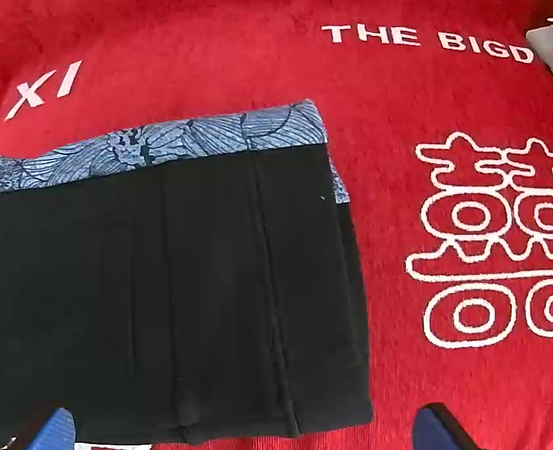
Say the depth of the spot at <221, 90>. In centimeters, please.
Looks like 32.4 cm.

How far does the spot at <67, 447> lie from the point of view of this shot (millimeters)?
I'd estimate 98 mm.

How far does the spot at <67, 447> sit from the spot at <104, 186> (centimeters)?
I'd say 16.2 cm.

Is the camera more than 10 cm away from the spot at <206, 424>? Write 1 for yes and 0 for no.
1

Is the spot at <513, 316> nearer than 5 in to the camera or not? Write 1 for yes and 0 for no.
0

